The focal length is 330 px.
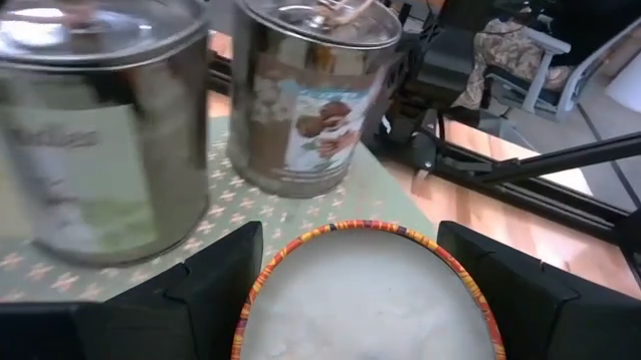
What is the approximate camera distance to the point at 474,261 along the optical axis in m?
0.084

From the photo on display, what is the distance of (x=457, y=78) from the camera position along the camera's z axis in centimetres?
38.0

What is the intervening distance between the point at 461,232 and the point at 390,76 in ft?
1.167

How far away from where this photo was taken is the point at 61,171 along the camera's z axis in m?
0.094

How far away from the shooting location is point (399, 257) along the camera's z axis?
84 millimetres

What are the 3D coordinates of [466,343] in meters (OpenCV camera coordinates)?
(0.034, 0.038, 0.075)

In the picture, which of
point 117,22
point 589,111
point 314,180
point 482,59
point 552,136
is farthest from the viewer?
point 589,111

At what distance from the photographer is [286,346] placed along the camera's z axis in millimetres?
78

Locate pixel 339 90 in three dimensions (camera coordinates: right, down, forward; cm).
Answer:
(0.8, -3.9, 14.2)

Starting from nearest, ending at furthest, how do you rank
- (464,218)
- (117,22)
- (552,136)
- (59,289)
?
(117,22), (59,289), (464,218), (552,136)

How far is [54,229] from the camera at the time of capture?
0.113 meters

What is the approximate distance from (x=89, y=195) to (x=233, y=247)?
5.7cm

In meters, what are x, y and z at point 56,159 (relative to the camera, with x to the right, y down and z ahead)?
(-0.074, -0.006, 0.091)

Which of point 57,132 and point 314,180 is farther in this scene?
point 314,180

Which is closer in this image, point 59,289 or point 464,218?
point 59,289

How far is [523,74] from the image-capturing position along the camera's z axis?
1815mm

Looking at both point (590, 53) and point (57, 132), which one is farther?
point (590, 53)

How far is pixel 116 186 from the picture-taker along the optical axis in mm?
106

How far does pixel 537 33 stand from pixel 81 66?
2.160m

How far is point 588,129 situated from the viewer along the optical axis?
2.522 m

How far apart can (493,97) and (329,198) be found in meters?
2.197

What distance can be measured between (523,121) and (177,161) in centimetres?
266.7

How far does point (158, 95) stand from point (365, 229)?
2.83 inches
